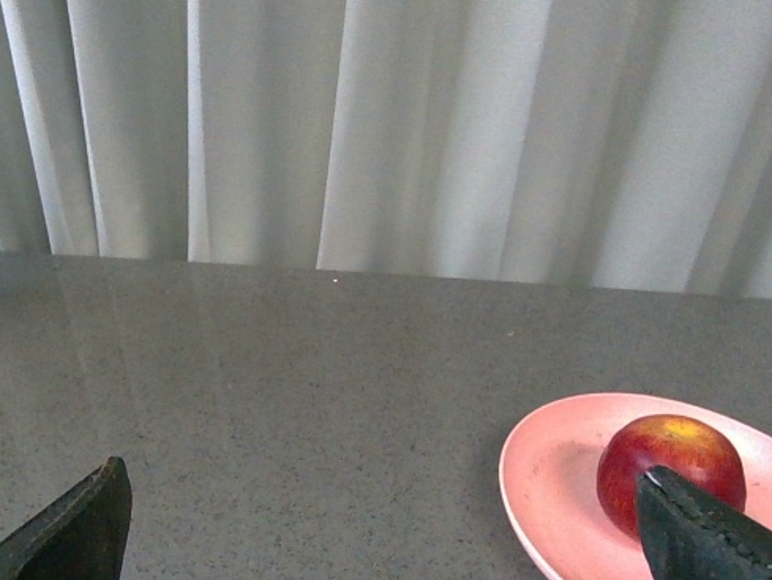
### To slide the plate seen at 550,457 away from the centre of the photo, which side of it should I push, right or left?
Left.

### Suppose a toy car drives from the apple seen at 676,441 straight to the photo's left side. Does it have to cross the middle of the photo?
Yes.

